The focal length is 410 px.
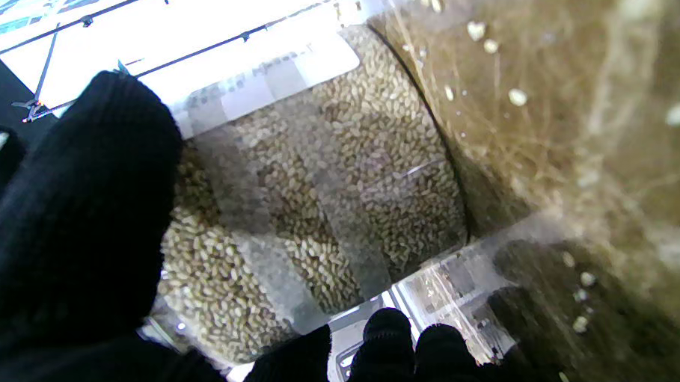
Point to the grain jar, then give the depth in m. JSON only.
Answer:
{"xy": [316, 192], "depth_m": 0.099}

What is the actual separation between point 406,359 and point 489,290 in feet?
0.10

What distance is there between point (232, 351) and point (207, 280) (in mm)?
22

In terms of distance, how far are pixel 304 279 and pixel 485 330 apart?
78 millimetres

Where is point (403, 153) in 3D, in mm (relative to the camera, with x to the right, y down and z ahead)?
(16, -9, 100)

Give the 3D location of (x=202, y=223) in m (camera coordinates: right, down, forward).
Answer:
(-0.031, 0.007, 0.093)

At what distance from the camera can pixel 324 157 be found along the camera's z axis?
3.91 inches

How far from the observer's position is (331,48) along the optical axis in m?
0.11

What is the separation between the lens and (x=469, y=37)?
0.07 m

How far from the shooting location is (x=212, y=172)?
9.3 cm

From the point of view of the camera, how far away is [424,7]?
79 millimetres

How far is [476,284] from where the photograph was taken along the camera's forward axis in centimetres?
13.0

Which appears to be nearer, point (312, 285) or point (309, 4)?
point (312, 285)

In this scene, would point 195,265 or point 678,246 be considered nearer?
point 678,246

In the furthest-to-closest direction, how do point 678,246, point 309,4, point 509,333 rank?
point 309,4 > point 509,333 > point 678,246

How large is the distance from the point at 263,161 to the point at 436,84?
4.4 centimetres

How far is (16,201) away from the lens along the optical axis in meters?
0.06

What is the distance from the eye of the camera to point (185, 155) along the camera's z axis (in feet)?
0.30
